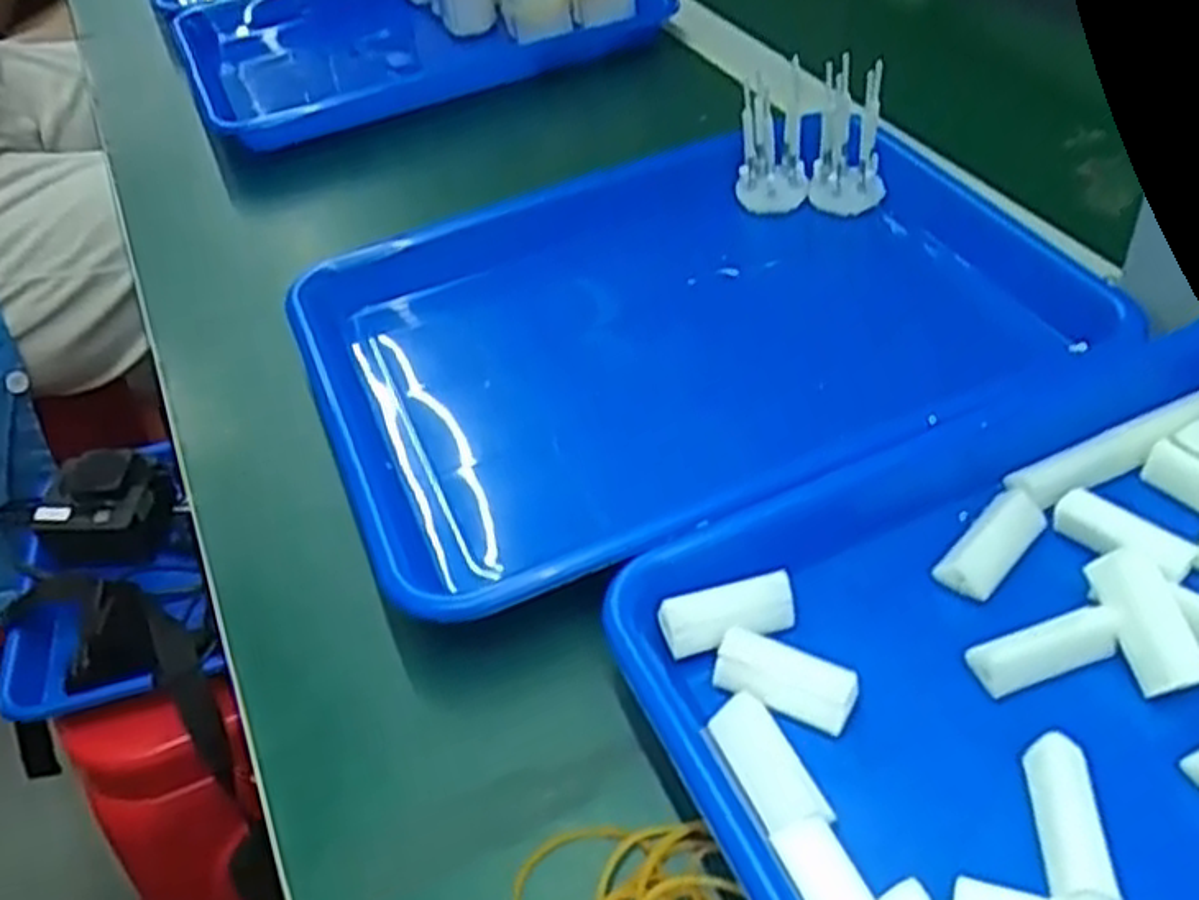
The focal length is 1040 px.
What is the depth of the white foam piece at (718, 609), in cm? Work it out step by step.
Opposite edges: (661, 632), (793, 596)
True size ≈ 4.8 cm
Size in pixels = √((793 − 661)² + (632 − 596)²) = 137 px
Depth = focal length × true size / size in pixels = 1040 × 4.8 / 137 = 36.4 cm
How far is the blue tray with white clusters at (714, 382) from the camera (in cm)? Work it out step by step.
Opposite edges: (371, 567), (1139, 310)
True size ≈ 37.3 cm
Size in pixels = √((1139 − 371)² + (567 − 310)²) = 810 px
Depth = focal length × true size / size in pixels = 1040 × 37.3 / 810 = 47.9 cm
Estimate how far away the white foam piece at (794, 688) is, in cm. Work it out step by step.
Opposite edges: (716, 650), (853, 708)
True size ≈ 4.9 cm
Size in pixels = √((853 − 716)² + (708 − 650)²) = 149 px
Depth = focal length × true size / size in pixels = 1040 × 4.9 / 149 = 34.2 cm
